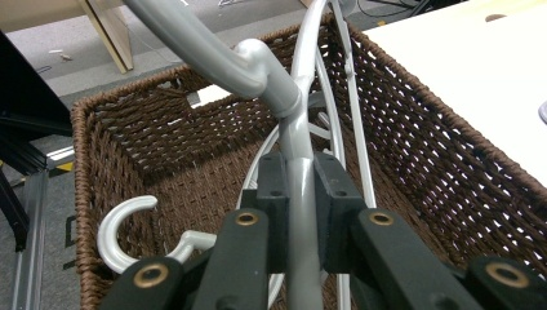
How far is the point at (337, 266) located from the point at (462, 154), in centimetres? 17 centimetres
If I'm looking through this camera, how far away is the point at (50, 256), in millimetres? 935 millimetres
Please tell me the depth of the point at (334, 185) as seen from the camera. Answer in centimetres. 8 centimetres
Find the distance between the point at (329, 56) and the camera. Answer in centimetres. 31 centimetres
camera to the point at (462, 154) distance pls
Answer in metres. 0.20 metres
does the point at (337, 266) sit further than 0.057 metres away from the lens yes
